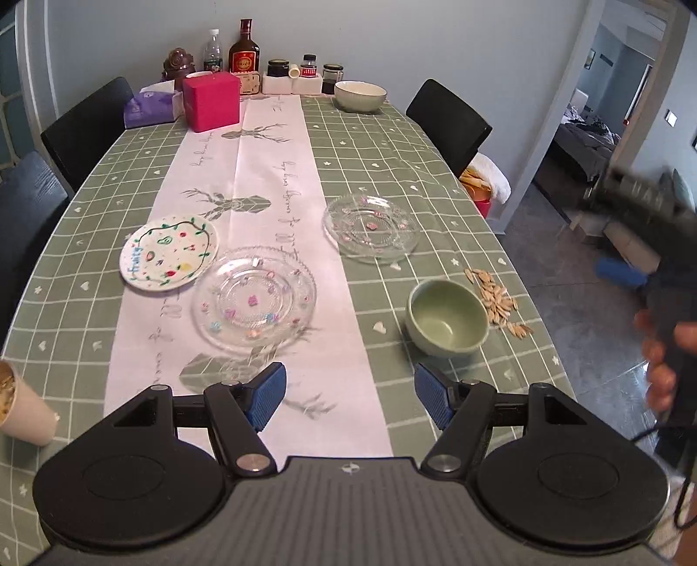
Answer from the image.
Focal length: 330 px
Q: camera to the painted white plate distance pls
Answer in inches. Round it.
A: 15
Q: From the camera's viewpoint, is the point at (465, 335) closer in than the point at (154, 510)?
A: No
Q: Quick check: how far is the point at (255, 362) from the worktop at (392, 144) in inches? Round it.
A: 23
